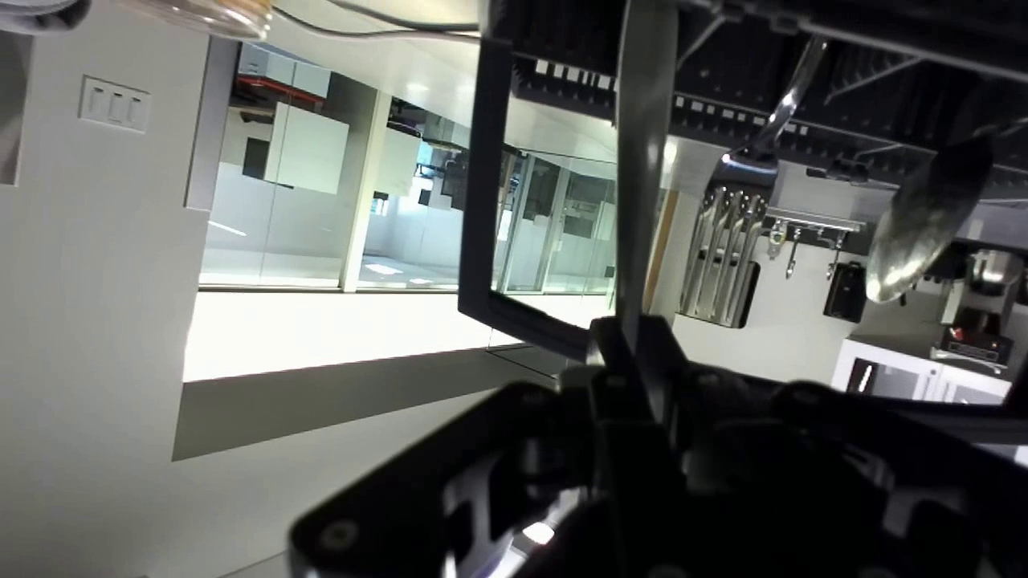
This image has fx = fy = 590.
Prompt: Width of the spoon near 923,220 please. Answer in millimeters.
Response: 24

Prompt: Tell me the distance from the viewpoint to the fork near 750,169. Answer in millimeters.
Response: 215

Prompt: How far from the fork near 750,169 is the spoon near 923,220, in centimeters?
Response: 5.6

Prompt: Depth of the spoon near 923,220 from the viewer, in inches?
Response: 7.4

